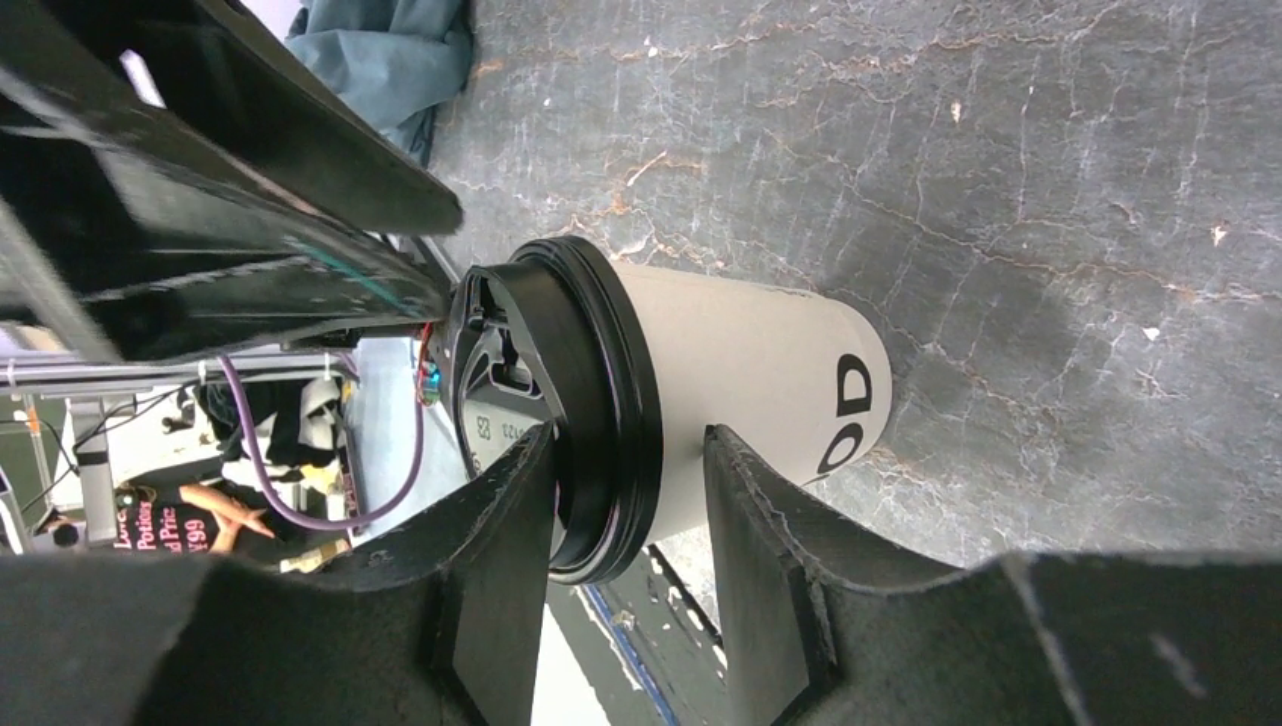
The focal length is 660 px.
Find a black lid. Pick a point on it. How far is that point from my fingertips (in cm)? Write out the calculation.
Where the fingertips would meet: at (630, 439), depth ≈ 15.0 cm
Black lid: at (545, 354), depth ≈ 14.0 cm
Forward = object depth - fingertip depth = 14.0 - 15.0 = -1.0 cm
Right of the fingertips ≈ -1.8 cm
Down from the fingertips ≈ -1.9 cm
Straight-line distance = √(forward² + right² + down²) = √((-1.0)² + (-1.8)² + (-1.9)²) = 2.8 cm
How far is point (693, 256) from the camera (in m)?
0.290
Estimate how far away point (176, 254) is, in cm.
15.4
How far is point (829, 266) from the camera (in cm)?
22.8
